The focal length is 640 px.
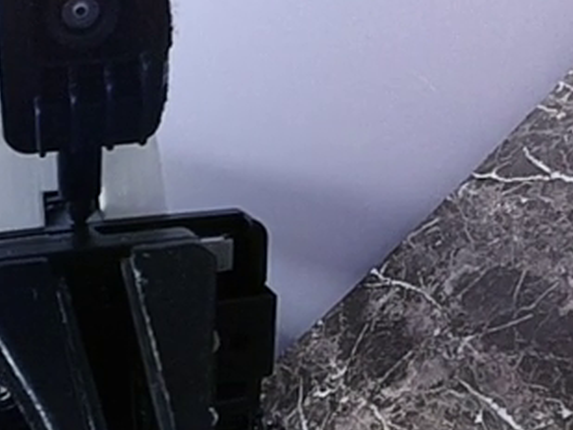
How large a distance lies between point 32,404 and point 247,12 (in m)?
0.637

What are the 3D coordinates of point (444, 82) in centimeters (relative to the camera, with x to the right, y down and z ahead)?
(19.1, -16.1, 74.5)

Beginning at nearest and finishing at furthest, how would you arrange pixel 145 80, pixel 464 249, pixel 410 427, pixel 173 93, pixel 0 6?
pixel 0 6 → pixel 145 80 → pixel 410 427 → pixel 464 249 → pixel 173 93

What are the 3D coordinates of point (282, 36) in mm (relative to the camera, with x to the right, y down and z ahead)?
(0, -201, 699)

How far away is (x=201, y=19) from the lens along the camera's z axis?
0.678 metres

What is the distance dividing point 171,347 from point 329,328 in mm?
581

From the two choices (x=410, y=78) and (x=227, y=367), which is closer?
(x=227, y=367)

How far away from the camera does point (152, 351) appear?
117 mm

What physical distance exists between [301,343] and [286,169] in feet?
0.648

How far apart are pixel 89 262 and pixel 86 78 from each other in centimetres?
4.3

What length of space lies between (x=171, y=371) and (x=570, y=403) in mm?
343

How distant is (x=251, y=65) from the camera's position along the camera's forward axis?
0.698 meters

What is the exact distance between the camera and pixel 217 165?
712 mm

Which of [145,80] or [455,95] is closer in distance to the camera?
[145,80]

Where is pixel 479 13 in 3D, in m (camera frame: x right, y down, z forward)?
(0.240, -0.248, 0.738)

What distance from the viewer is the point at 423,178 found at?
2.501 ft

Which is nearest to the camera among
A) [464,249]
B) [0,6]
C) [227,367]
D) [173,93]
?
[0,6]

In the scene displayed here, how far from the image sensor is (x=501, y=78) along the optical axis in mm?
758

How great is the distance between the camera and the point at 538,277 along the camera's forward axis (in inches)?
19.51

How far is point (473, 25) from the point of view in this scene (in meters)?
0.739

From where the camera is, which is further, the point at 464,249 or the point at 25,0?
the point at 464,249

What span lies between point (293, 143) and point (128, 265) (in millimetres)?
600

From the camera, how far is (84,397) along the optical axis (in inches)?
4.18
